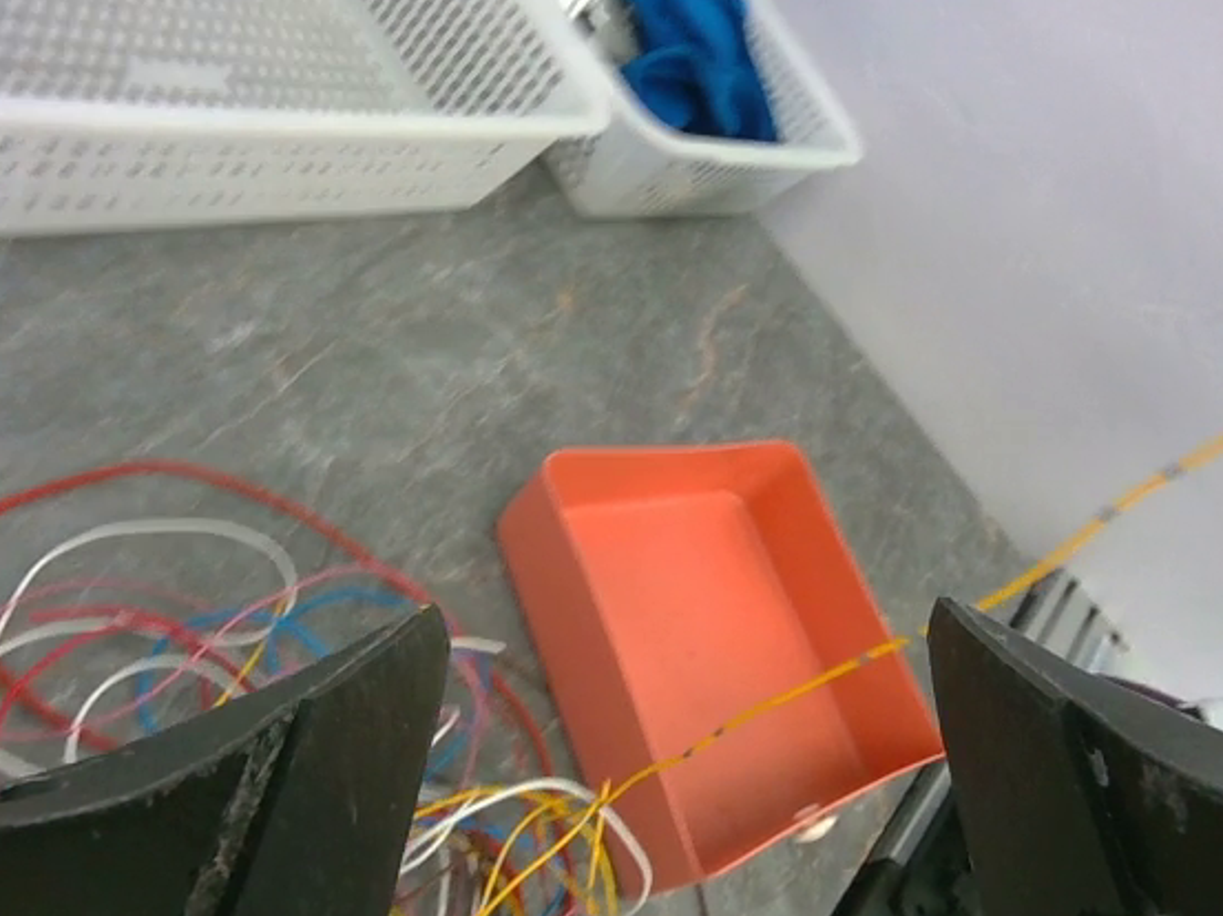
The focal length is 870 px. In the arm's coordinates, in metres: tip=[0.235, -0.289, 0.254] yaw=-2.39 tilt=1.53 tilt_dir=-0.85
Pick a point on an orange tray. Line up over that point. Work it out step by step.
Orange tray: pixel (691, 583)
Spot straight below the gripper: (320, 906)
Error right in the image ≈ 0.158 m
Error up in the image ≈ 0.192 m
Image right, in the arm's axes = (cos(yaw), sin(yaw)) = (cos(-2.39), sin(-2.39)) = (-0.731, -0.683)
Image up, in the arm's axes = (-sin(yaw), cos(yaw)) = (0.683, -0.731)
Move = error right * image right + error up * image up = 0.158 * (-0.731, -0.683) + 0.192 * (0.683, -0.731) = (0.016, -0.248) m
Goal = tip + move = (0.235, -0.289) + (0.016, -0.248) = (0.251, -0.537) m
Distance to move = sqrt(0.016^2 + (-0.248)^2) = 0.249 m
Lined up to begin with (within 0.02 m)? 0.249 >= 0.02, so no
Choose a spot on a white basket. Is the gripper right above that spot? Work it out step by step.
White basket: pixel (140, 122)
Spot straight below the gripper: (320, 906)
Error right in the image ≈ -0.147 m
Error up in the image ≈ 0.219 m
Image right, in the arm's axes = (cos(yaw), sin(yaw)) = (cos(-2.39), sin(-2.39)) = (-0.731, -0.683)
Image up, in the arm's axes = (-sin(yaw), cos(yaw)) = (0.683, -0.731)
Move = error right * image right + error up * image up = -0.147 * (-0.731, -0.683) + 0.219 * (0.683, -0.731) = (0.257, -0.060) m
Goal = tip + move = (0.235, -0.289) + (0.257, -0.060) = (0.492, -0.349) m
Distance to move = sqrt(0.257^2 + (-0.060)^2) = 0.264 m
Lined up (within 0.02 m)? 0.264 >= 0.02, so no
